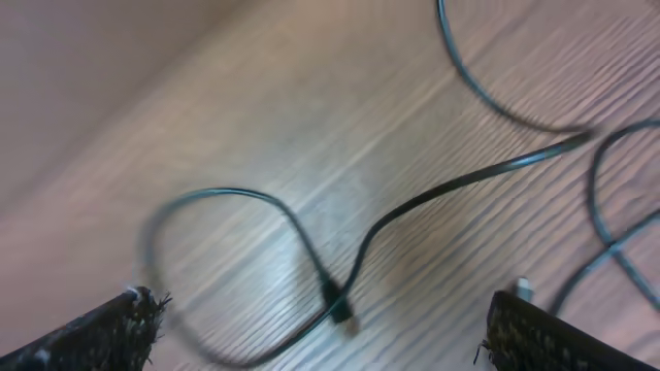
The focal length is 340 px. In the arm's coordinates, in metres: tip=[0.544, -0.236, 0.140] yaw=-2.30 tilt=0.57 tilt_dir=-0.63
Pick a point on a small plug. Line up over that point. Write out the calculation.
Small plug: pixel (337, 303)
Where the gripper would land: (341, 262)
Error right in the picture ≈ -0.003 m
Error up in the picture ≈ -0.028 m
Picture right, in the arm's axes = (cos(yaw), sin(yaw)) = (cos(-2.30), sin(-2.30)) = (-0.666, -0.746)
Picture up, in the arm's axes = (-sin(yaw), cos(yaw)) = (0.746, -0.666)
Move = error right × picture right + error up × picture up = -0.003 × (-0.666, -0.746) + (-0.028) × (0.746, -0.666) = (-0.019, 0.021) m
Goal = tip + move = (0.544, -0.236) + (-0.019, 0.021) = (0.525, -0.215) m
Distance to move = √((-0.019)² + 0.021²) = 0.028 m
Lined up to begin with (within 0.02 m)? 0.028 ≥ 0.02, so no
